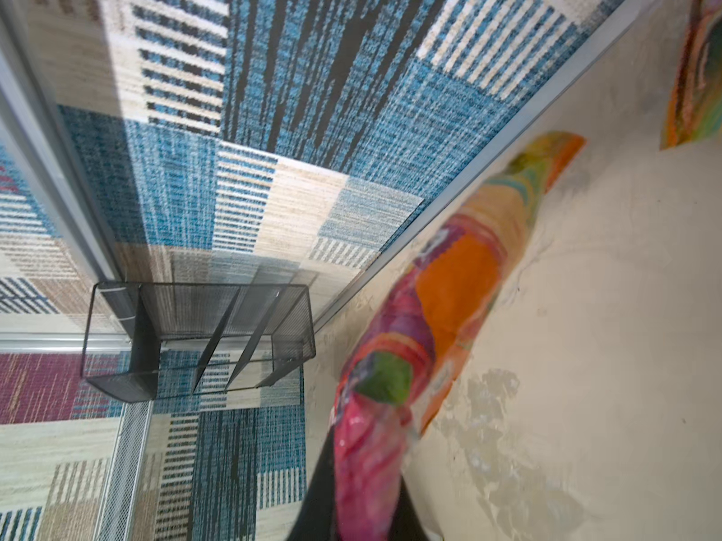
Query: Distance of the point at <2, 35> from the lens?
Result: 6.5 in
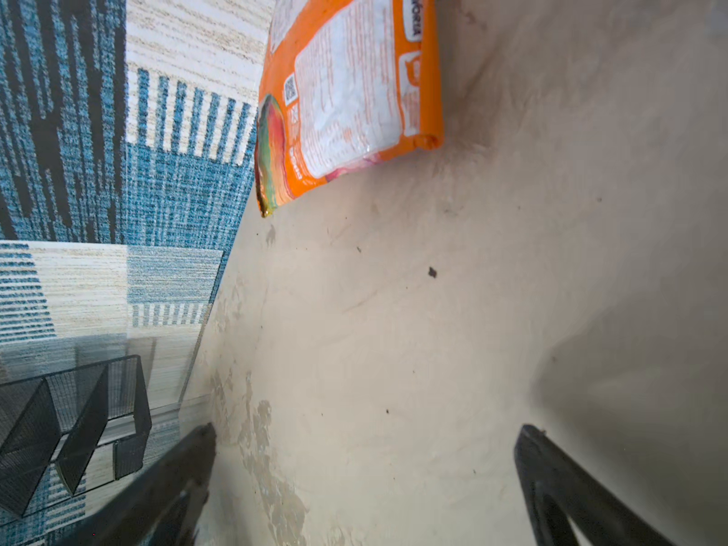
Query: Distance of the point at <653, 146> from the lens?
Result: 3.2 in
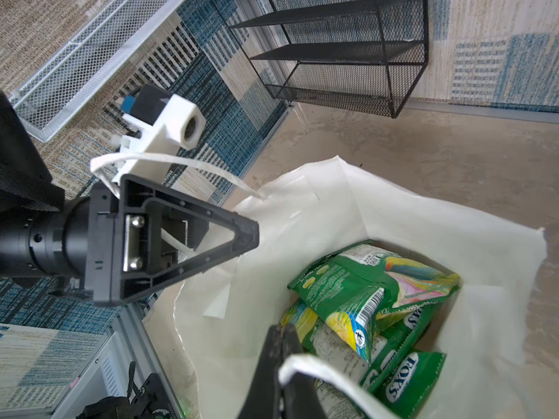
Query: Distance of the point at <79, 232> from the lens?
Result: 6.1 in
